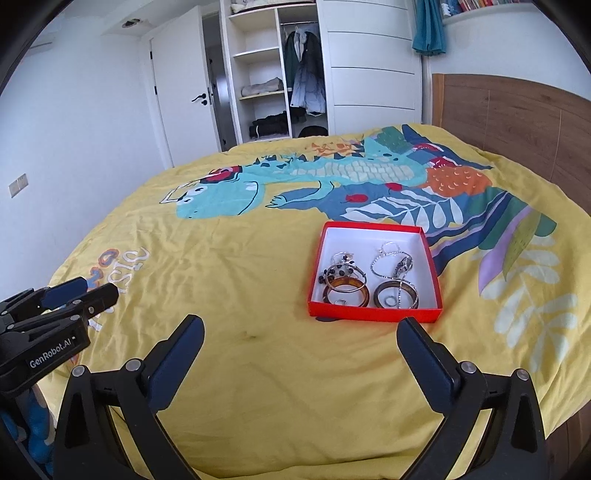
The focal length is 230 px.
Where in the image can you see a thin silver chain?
[388,255]

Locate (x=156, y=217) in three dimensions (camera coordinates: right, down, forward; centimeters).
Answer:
(-49.6, -12.0, 66.6)

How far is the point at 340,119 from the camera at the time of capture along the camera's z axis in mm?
1415

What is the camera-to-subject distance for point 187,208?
686 millimetres

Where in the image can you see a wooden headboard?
[517, 118]

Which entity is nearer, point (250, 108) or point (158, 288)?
point (158, 288)

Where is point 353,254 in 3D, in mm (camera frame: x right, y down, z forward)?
(102, 4, 434)

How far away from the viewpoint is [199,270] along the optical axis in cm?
44.8

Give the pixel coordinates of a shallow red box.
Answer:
[373, 312]

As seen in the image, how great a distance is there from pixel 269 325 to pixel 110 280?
1.508ft

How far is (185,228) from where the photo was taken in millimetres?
583

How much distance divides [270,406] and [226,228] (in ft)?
1.43

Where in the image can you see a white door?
(177, 85)

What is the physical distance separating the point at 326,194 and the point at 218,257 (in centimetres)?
34.6

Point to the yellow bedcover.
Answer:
(259, 369)

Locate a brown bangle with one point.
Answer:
[364, 292]

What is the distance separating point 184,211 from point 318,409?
68.2 cm

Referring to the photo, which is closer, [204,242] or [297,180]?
[204,242]

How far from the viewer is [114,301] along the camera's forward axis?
0.14m

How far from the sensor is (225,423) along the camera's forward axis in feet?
0.70

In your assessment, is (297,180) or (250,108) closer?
(297,180)

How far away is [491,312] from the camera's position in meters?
0.27

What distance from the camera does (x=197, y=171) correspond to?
1042 mm
